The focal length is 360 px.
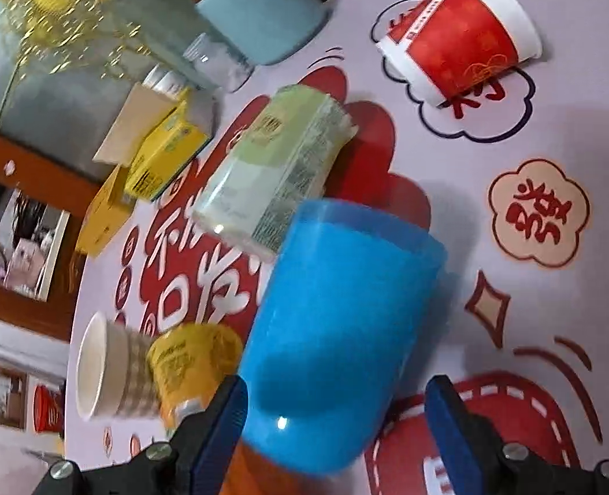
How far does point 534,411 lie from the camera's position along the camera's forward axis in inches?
4.15

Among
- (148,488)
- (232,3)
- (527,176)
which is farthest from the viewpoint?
(232,3)

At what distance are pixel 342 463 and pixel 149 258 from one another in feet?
1.15

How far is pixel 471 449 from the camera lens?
0.07 metres

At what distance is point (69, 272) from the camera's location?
1281 millimetres

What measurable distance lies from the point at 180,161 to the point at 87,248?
0.33 m

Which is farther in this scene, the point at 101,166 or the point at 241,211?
the point at 101,166

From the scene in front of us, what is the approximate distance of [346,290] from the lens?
12.1cm

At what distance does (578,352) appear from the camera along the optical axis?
0.337ft

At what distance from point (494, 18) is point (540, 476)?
0.628 feet

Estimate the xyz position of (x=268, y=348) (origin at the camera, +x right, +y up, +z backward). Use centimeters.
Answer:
(-1.4, -3.8, -12.9)

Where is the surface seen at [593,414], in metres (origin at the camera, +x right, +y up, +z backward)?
(0.109, -0.060, -0.088)

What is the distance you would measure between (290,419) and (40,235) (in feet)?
5.62

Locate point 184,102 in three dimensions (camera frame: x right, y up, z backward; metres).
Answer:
(-0.151, 0.182, -0.397)

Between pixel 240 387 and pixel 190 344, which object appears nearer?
pixel 240 387

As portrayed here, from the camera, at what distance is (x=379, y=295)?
12.0 centimetres

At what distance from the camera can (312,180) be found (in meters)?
0.21

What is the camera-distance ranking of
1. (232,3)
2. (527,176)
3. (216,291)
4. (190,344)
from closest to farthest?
(527,176), (190,344), (216,291), (232,3)

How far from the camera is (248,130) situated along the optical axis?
0.21m

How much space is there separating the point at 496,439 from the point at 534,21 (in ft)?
0.86

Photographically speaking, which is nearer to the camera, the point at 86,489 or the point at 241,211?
the point at 86,489

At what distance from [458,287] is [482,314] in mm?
18

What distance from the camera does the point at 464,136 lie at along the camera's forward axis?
0.18 m
